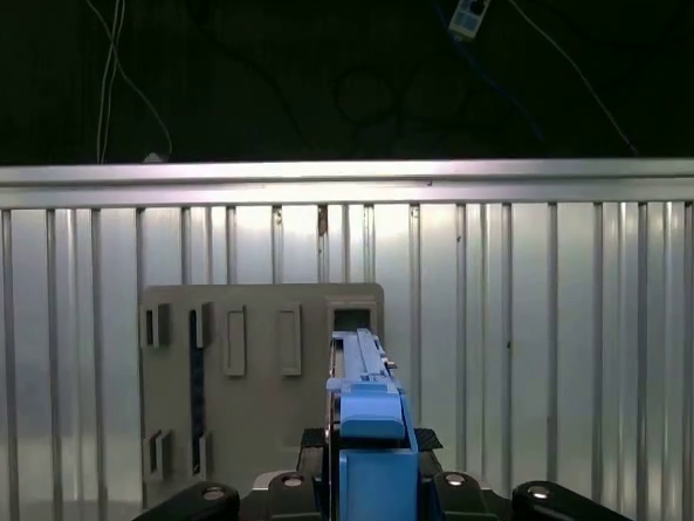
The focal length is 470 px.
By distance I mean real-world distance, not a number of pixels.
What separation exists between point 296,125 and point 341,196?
2.983ft

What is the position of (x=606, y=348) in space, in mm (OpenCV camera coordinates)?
(228, 77, 409)

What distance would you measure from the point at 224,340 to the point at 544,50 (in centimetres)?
124.5

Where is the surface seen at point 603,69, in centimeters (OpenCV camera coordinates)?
(68.8, -51.2, 126.4)

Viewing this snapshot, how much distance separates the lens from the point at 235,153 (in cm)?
125.3

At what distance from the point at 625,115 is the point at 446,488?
4.730 ft

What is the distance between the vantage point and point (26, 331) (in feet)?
1.305

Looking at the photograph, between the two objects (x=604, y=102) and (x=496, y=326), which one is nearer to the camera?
(x=496, y=326)

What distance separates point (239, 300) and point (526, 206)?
0.261 meters

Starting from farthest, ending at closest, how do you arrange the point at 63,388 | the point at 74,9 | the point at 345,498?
1. the point at 74,9
2. the point at 63,388
3. the point at 345,498

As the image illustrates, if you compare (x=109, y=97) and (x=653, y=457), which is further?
(x=109, y=97)

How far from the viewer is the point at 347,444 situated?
0.408 feet

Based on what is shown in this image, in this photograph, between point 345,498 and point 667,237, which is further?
point 667,237

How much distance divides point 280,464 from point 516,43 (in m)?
1.251

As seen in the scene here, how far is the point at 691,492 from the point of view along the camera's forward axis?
0.408 metres

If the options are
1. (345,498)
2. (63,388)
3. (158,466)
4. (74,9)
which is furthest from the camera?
(74,9)

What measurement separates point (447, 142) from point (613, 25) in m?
0.544

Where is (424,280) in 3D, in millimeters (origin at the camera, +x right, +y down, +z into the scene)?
(67, 18, 406)

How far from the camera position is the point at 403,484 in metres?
0.118

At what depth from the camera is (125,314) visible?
400mm

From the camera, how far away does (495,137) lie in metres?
1.261

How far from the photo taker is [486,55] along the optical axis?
1251 mm

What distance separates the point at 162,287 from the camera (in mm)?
394
